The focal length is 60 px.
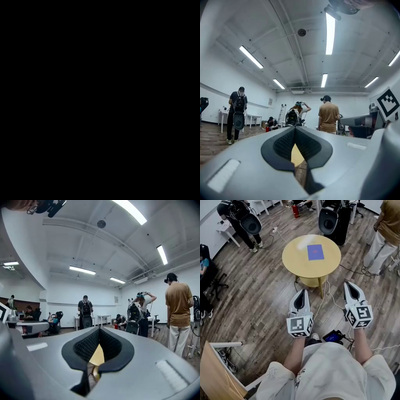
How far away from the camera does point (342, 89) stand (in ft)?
34.991

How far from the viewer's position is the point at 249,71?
667.4 centimetres

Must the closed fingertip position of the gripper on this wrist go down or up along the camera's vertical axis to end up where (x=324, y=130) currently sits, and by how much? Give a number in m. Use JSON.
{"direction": "down", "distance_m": 1.601}

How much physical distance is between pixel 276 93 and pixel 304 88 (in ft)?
24.427

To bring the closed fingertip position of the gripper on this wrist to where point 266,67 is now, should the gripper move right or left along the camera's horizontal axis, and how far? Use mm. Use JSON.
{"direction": "left", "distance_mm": 4512}

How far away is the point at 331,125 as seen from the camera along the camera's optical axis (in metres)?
2.846

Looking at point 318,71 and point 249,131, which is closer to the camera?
point 249,131

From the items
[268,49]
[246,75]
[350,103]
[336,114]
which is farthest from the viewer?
[350,103]

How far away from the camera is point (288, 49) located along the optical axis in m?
4.672

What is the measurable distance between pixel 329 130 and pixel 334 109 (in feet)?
3.721

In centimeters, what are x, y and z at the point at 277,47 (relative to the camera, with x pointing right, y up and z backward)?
(-225.4, 533.8, -447.0)

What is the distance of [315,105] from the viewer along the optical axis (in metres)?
11.487

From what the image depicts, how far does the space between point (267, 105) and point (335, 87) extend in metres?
14.562

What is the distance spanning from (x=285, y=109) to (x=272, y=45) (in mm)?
11375

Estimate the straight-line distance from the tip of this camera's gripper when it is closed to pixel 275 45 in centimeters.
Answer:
725.4

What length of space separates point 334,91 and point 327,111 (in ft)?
32.486

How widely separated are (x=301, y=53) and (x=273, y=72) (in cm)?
509.2

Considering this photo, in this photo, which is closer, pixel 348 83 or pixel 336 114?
pixel 336 114

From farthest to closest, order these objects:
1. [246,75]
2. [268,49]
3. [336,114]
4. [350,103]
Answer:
[350,103]
[246,75]
[268,49]
[336,114]

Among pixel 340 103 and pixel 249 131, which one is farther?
pixel 340 103

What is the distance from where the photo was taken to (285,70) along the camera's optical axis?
7872 mm

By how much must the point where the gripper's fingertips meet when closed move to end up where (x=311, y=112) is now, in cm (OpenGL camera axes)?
(223.7, -233.7, -1116.8)

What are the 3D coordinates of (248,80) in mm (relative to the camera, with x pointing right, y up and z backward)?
(-7750, 2846, -6943)

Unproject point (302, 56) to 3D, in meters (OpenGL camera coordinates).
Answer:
(0.265, 4.679, -5.418)

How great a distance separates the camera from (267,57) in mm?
5508

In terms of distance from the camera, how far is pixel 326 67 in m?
7.265

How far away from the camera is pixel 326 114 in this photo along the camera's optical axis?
303.0 cm
